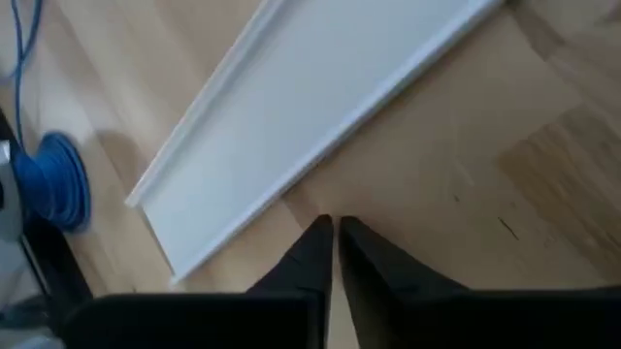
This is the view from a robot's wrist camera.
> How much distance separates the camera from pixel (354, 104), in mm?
Roughly 87 millimetres from the viewpoint.
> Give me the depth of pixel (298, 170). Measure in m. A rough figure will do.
I'd estimate 0.10 metres.
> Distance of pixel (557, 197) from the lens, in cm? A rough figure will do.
The camera is 6 centimetres from pixel (557, 197).
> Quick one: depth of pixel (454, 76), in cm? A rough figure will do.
It's 7 centimetres away.
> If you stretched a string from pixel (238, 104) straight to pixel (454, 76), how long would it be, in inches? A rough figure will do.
Just about 3 inches.
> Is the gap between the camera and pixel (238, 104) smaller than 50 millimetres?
nope
